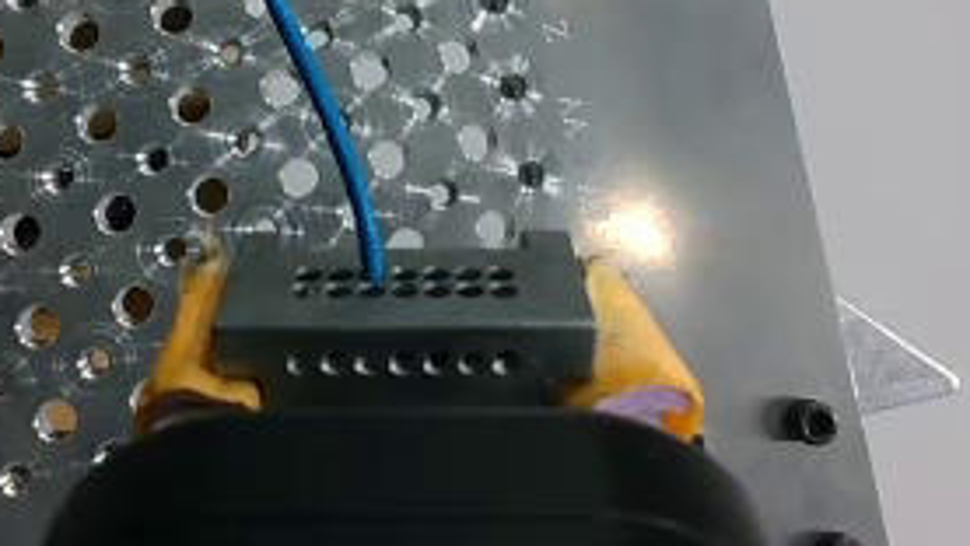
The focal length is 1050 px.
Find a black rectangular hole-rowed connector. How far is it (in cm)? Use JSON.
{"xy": [467, 334], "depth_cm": 10.4}
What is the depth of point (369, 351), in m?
0.105
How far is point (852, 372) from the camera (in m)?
0.237
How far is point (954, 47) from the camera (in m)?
0.256
